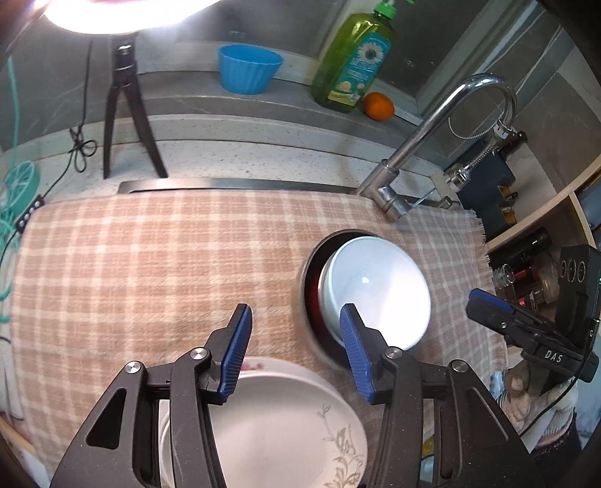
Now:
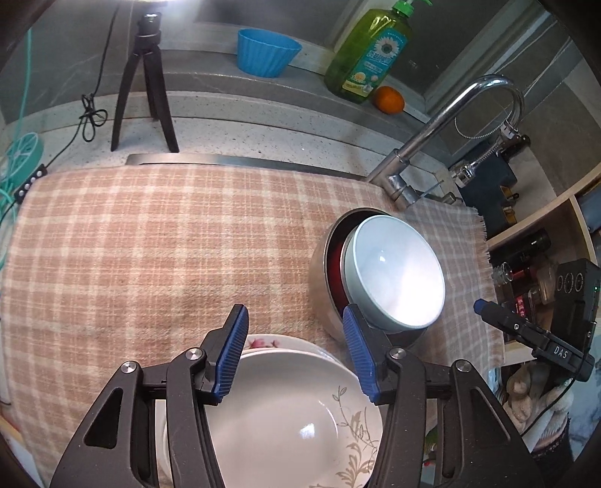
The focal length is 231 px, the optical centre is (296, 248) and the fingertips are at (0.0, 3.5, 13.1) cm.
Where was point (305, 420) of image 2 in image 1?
[291, 437]
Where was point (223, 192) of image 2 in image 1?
[209, 218]
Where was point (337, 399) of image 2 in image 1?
[322, 416]
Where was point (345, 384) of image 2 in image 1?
[329, 403]
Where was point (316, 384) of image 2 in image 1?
[301, 404]
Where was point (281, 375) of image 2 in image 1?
[266, 396]
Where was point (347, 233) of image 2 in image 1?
[327, 258]
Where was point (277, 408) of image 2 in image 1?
[264, 426]
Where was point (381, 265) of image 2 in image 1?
[364, 287]
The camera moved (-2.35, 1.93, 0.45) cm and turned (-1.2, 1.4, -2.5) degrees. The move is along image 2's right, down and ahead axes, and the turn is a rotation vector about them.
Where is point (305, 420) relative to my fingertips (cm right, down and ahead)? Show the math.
Match in image 1: (291, 437)
Lens distortion: too large to triangulate
Depth ≈ 16.4 cm
Right of the camera ≈ 0.9 cm
Down from the camera ≈ 15.4 cm
From the fingertips = (right, down, depth) - fingertips = (0.9, 15.4, 16.4) - (0.0, 3.5, 13.1) = (0.9, 11.9, 3.3) cm
Between the fingers? no
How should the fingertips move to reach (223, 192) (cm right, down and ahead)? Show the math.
Match in image 1: (209, 218)
Lens distortion: small
Corrected for the turn = (209, 218) rotated by (1.2, -1.4, 2.5) degrees = (204, 209)
Parallax in x = 204 - 223 = -19 px
Pixels from centre = 204 - 296 = -92 px
Depth = (focal length · move right - pixels from centre · move ahead) / parallax = (231 · (-2.35) - (-92) · 0.45) / (-19) = (-542.85 - (-41.4)) / (-19) = -501.45 / (-19) = 26.4 cm
Right of the camera ≈ -8.8 cm
Down from the camera ≈ -6.8 cm
From the fingertips = (right, down, depth) - fingertips = (-8.8, -6.8, 26.4) - (0.0, 3.5, 13.1) = (-8.8, -10.3, 13.3) cm
Between the fingers? no
